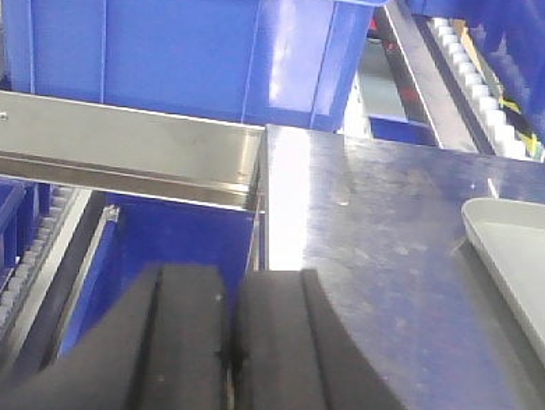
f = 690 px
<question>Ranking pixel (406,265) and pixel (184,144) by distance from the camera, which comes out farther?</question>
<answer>pixel (184,144)</answer>
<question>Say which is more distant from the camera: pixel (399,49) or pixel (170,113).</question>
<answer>pixel (399,49)</answer>
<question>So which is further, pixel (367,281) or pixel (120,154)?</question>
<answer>pixel (120,154)</answer>
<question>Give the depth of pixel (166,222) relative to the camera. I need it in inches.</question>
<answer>48.3</answer>
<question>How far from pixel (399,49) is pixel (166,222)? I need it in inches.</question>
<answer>20.9</answer>
